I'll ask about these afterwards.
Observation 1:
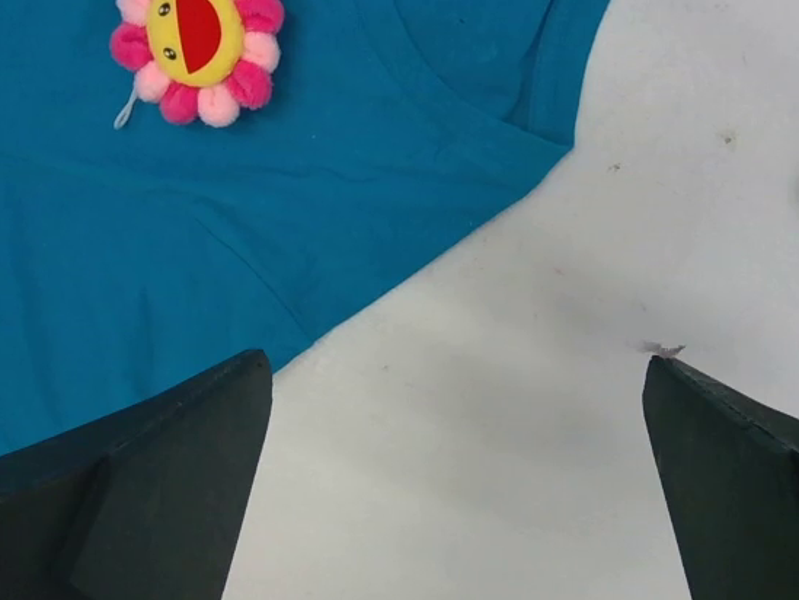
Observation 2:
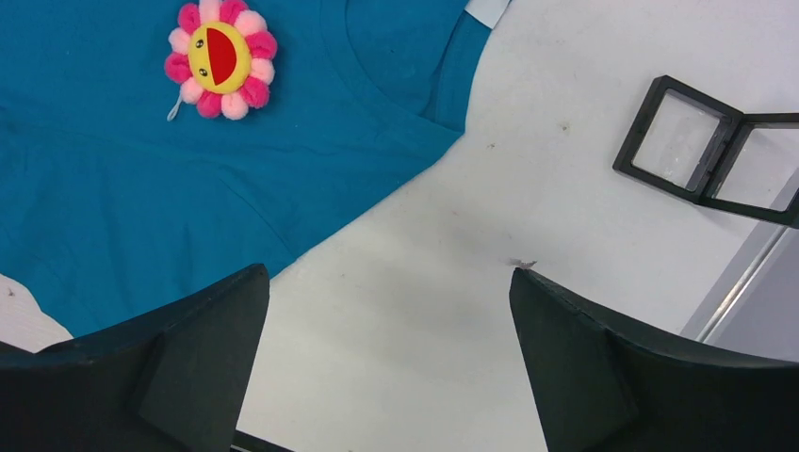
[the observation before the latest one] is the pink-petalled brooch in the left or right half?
Left

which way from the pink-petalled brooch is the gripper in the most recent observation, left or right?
Right

